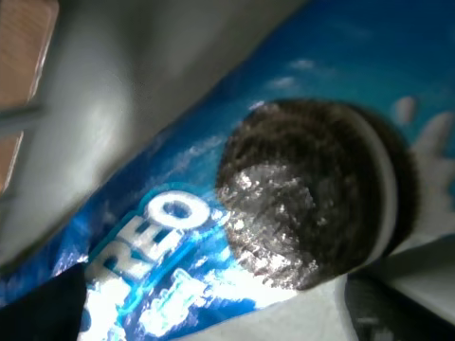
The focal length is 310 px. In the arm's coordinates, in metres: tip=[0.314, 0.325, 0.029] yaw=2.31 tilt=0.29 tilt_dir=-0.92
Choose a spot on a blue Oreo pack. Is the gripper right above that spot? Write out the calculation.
Blue Oreo pack: pixel (336, 160)
Where the gripper would land: (213, 280)
Offset right in the image: about 0.027 m
Offset up in the image: about 0.049 m
Image right, in the arm's axes = (cos(yaw), sin(yaw)) = (cos(2.31), sin(2.31)) = (-0.674, 0.739)
Image up, in the arm's axes = (-sin(yaw), cos(yaw)) = (-0.739, -0.674)
Move = offset right * image right + offset up * image up = 0.027 * (-0.674, 0.739) + 0.049 * (-0.739, -0.674) = (-0.054, -0.013) m
New position = tip + move = (0.314, 0.325) + (-0.054, -0.013) = (0.260, 0.312) m
Length of the move = sqrt((-0.054)^2 + (-0.013)^2) = 0.056 m
Lined up (within 0.02 m)? 0.056 >= 0.02, so no
